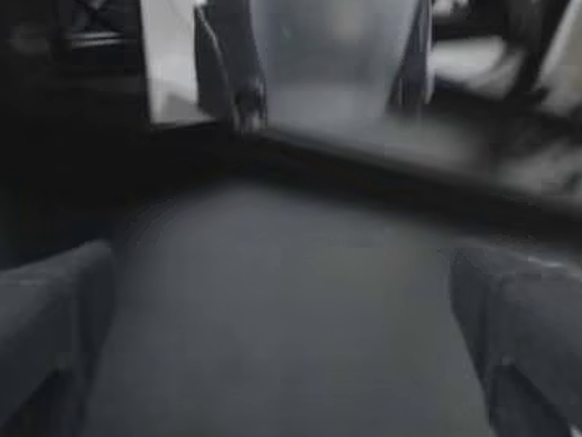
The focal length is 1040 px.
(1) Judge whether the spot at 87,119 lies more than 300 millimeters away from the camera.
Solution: Yes
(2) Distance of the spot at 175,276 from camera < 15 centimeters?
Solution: No
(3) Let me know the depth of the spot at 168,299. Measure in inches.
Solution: About 14.3 inches
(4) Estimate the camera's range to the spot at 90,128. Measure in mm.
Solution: About 449 millimeters
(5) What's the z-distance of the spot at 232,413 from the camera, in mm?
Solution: About 322 millimeters
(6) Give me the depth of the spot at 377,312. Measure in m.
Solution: About 0.394 meters
